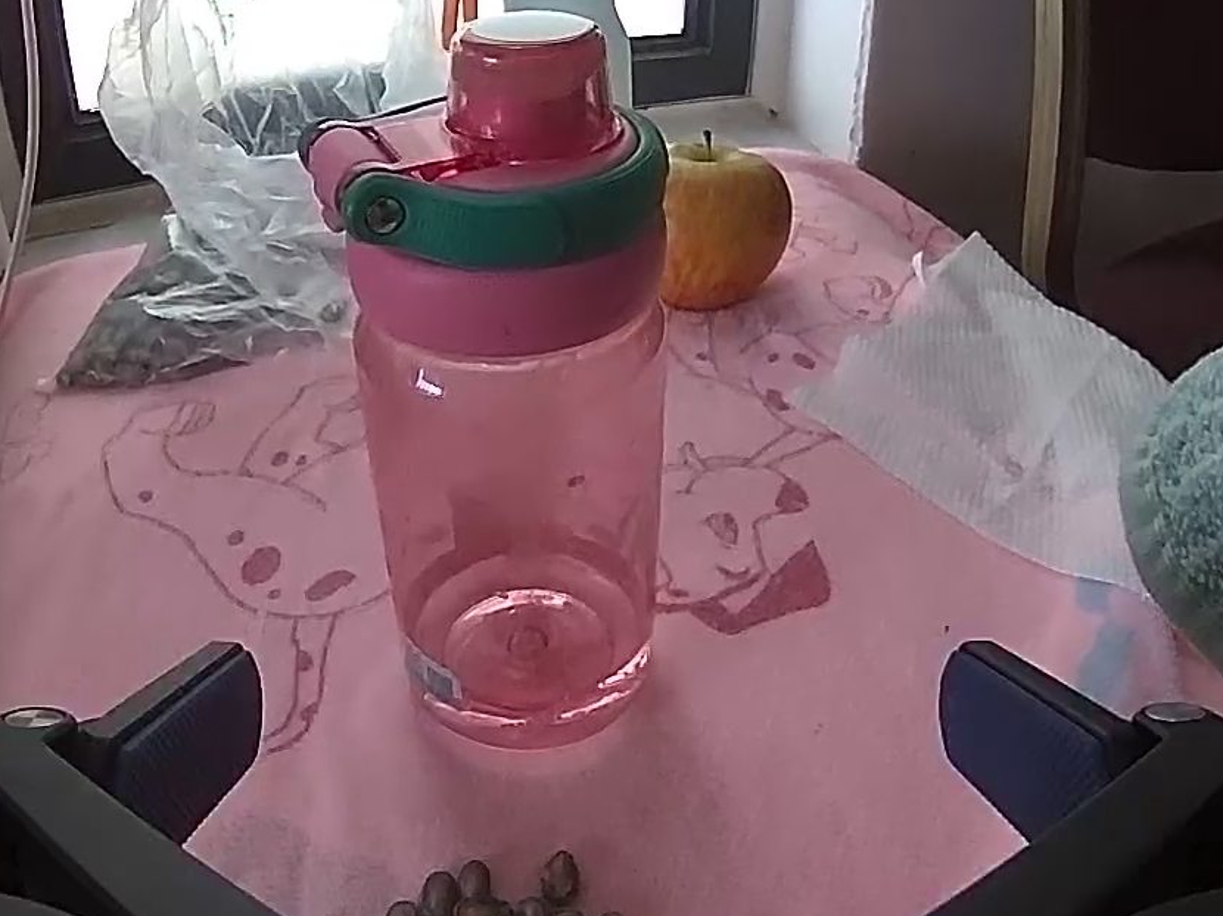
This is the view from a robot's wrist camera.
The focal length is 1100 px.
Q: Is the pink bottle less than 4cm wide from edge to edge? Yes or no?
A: No
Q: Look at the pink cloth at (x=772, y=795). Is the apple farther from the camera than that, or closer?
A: Farther
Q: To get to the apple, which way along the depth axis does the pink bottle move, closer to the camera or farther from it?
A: Farther
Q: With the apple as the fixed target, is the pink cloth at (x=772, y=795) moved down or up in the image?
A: Up
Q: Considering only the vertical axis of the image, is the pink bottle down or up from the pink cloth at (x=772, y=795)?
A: Up
